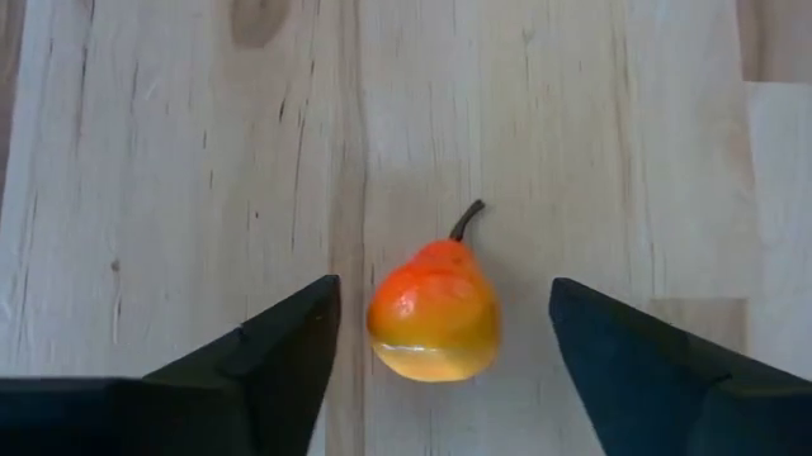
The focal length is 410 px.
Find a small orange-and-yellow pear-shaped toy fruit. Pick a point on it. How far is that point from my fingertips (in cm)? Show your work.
Where the fingertips would meet: at (446, 303), depth ≈ 11.0 cm
Small orange-and-yellow pear-shaped toy fruit: at (433, 314), depth ≈ 8.9 cm
Forward = object depth - fingertip depth = 8.9 - 11.0 = -2.1 cm
Right of the fingertips ≈ -0.5 cm
Down from the fingertips ≈ -0.1 cm
Straight-line distance = sqrt(forward^2 + right^2 + down^2) = sqrt((-2.1)^2 + (-0.5)^2 + (-0.1)^2) = 2.2 cm
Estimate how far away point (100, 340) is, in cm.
10.7
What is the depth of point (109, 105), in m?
0.115
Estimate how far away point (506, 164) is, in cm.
12.2
